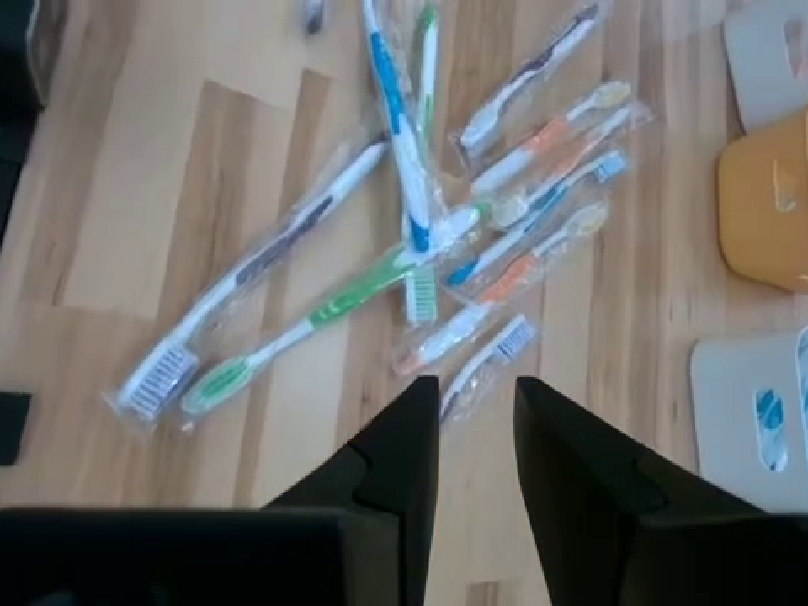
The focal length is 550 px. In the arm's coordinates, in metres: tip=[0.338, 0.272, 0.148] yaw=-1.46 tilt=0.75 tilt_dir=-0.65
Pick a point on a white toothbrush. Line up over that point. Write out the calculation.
White toothbrush: pixel (162, 376)
Going straight down, the gripper lands at: (256, 393)
Error right in the image ≈ -0.039 m
Error up in the image ≈ 0.007 m
Image right, in the arm's axes = (cos(yaw), sin(yaw)) = (cos(-1.46), sin(-1.46)) = (0.111, -0.994)
Image up, in the arm's axes = (-sin(yaw), cos(yaw)) = (0.994, 0.111)
Move = error right * image right + error up * image up = -0.039 * (0.111, -0.994) + 0.007 * (0.994, 0.111) = (0.003, 0.040) m
Target = tip + move = (0.338, 0.272) + (0.003, 0.040) = (0.341, 0.312) m
Length of the move = sqrt(0.003^2 + 0.040^2) = 0.040 m
Lined up already (within 0.02 m)? 0.040 >= 0.02, so no
